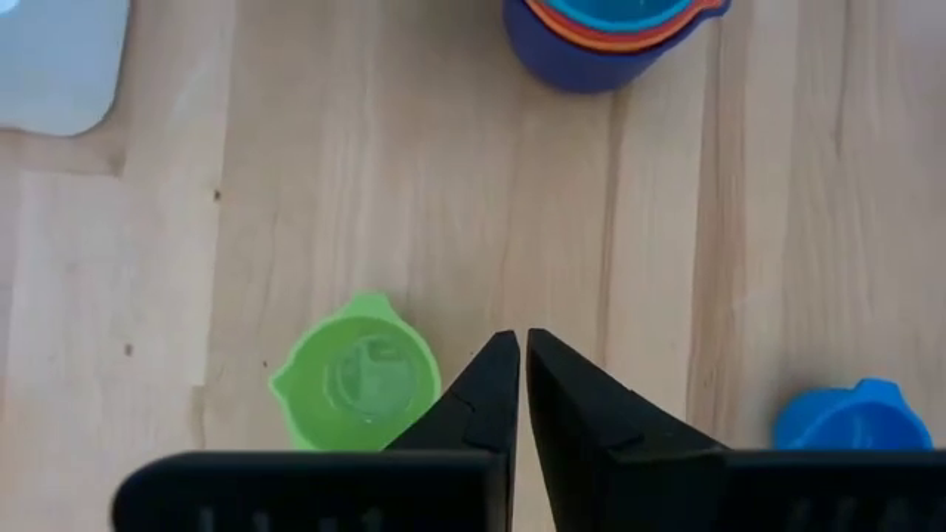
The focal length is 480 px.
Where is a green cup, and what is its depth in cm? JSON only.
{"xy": [359, 376], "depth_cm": 22.4}
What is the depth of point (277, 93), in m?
0.23
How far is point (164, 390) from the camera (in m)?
0.22
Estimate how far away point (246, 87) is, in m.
0.23
